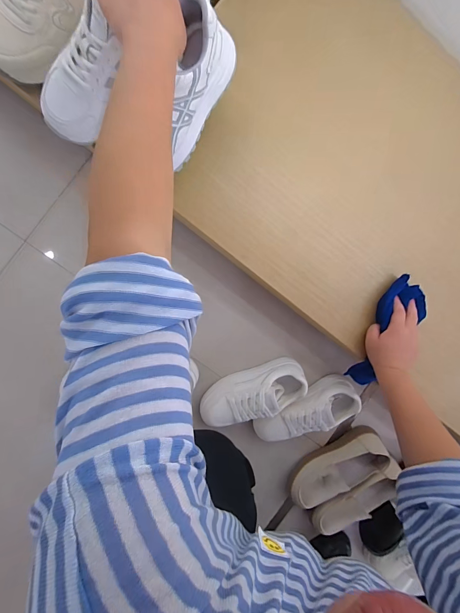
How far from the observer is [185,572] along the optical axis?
0.470 ft

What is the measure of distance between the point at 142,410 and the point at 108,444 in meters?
0.025

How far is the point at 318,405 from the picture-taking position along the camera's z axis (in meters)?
0.588

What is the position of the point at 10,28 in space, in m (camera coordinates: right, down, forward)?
(-0.296, -0.374, 0.394)

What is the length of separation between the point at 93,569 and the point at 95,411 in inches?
2.84

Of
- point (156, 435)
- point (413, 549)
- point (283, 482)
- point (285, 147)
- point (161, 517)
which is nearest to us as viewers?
point (161, 517)

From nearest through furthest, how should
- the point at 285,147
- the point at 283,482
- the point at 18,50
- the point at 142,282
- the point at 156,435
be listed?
the point at 156,435 → the point at 142,282 → the point at 18,50 → the point at 285,147 → the point at 283,482

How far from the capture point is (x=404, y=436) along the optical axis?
1.462 ft

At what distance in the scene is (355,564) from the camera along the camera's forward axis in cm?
29.6

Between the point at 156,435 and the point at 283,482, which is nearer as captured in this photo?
the point at 156,435

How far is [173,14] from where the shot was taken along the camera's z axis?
0.295m

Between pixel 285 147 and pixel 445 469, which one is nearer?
pixel 445 469

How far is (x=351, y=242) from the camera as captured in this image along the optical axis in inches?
21.77

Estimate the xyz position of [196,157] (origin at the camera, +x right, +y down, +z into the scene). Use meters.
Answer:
(-0.058, -0.259, 0.509)

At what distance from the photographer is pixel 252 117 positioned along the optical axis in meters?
0.537

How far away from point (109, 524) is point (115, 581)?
2.2 centimetres

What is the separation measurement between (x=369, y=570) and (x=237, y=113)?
67.2cm

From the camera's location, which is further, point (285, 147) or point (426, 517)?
point (285, 147)

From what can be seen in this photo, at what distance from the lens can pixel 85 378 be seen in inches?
7.28

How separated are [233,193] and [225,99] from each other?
173mm

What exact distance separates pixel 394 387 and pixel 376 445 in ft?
0.850

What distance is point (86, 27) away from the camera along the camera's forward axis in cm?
33.0

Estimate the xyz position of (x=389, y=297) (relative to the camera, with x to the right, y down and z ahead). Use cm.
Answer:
(29.8, -1.7, 54.8)
